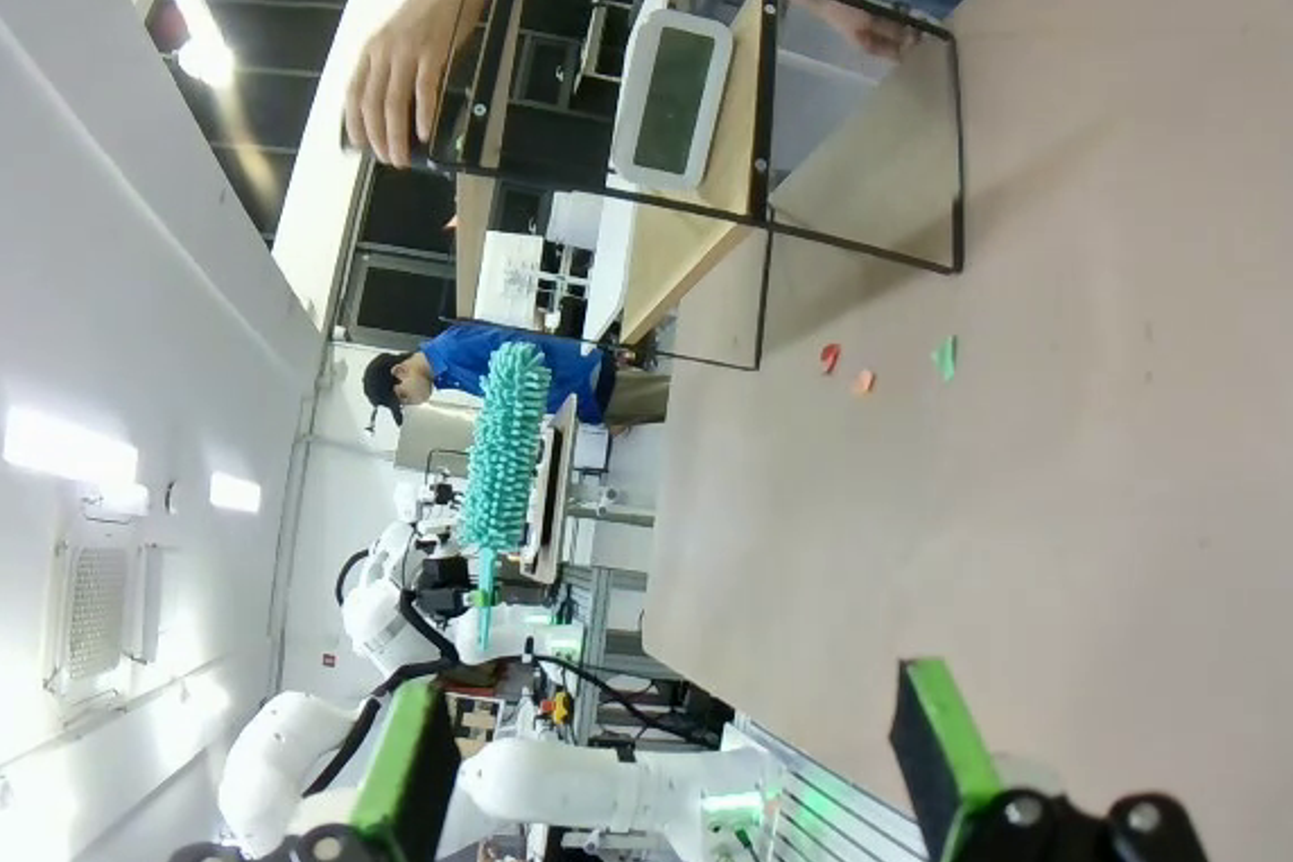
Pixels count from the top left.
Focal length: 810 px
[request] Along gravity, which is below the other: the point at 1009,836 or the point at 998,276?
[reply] the point at 998,276
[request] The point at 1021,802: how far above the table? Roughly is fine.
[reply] 0.23 m
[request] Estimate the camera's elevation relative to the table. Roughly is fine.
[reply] 0.31 m
